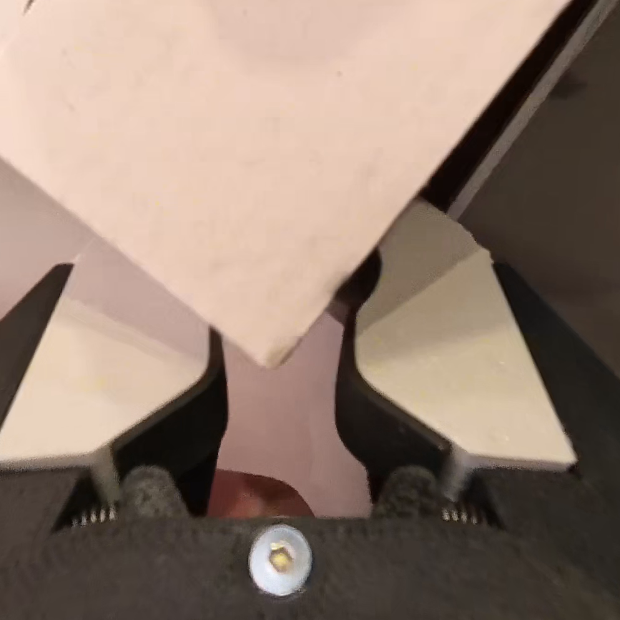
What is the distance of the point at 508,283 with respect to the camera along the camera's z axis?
91mm

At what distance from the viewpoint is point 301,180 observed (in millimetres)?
59

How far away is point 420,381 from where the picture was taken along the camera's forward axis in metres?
0.075

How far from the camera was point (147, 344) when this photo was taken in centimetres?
7.8

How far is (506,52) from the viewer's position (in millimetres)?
56

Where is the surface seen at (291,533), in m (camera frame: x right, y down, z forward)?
(-0.002, 0.021, 0.057)

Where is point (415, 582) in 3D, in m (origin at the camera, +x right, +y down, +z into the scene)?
(0.010, 0.024, 0.054)

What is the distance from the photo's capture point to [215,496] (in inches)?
7.82

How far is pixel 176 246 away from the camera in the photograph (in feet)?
0.198

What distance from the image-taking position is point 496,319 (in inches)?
3.32

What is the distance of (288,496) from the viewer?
0.191 metres

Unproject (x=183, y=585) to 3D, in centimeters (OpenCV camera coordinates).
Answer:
(-1.2, 2.5, 5.3)
